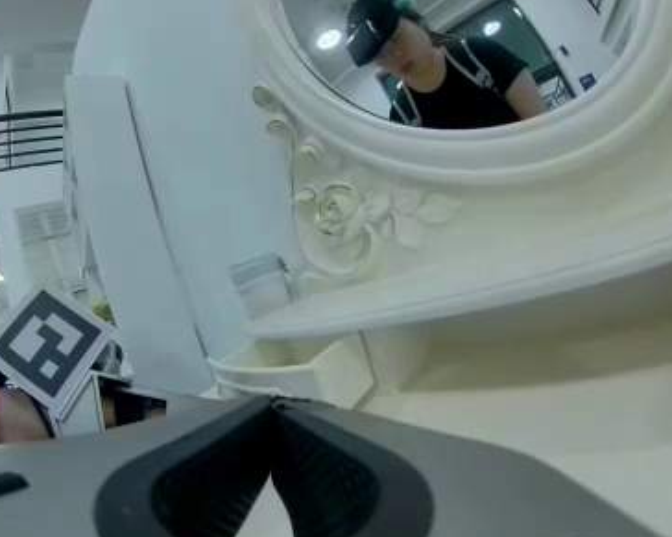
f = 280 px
The spot at pixel [423, 403] appears at a camera distance of 9.1 inches.
The z-distance from the camera to the spot at pixel [154, 322] is 29.9 inches.
The distance between the camera and the spot at pixel [418, 200] comes out to 11.8 inches.
In camera coordinates, the spot at pixel [216, 146] has a depth of 21.8 inches.
Comparing the spot at pixel [43, 89] and the spot at pixel [390, 395], the smaller distance from the camera belongs to the spot at pixel [390, 395].
Looking through the camera, the spot at pixel [383, 246] is about 13.3 inches away.
The actual distance between the spot at pixel [418, 200] and the spot at pixel [383, 246] is close to 2.7 inches.
distance from the spot at pixel [216, 146] to the spot at pixel [390, 395] is roughly 23.2 inches
